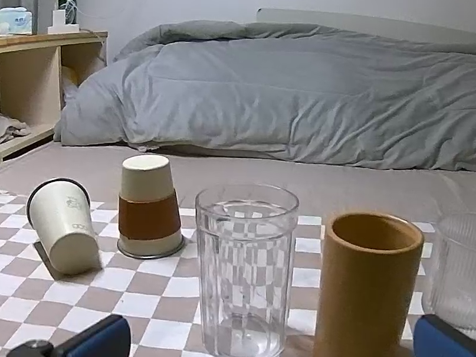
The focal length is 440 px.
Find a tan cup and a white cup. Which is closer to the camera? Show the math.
Tan cup: pixel (369, 251), depth: about 27.5 cm
White cup: pixel (58, 206), depth: about 45.3 cm
Compare the depths: 27.5 < 45.3
Closer to the camera: tan cup
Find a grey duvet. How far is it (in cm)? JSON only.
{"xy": [284, 91], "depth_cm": 116.1}
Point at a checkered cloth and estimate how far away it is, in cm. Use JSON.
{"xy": [2, 299], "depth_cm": 38.2}
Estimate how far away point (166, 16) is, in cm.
142.4
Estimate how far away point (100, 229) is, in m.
0.544
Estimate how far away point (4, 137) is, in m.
1.019
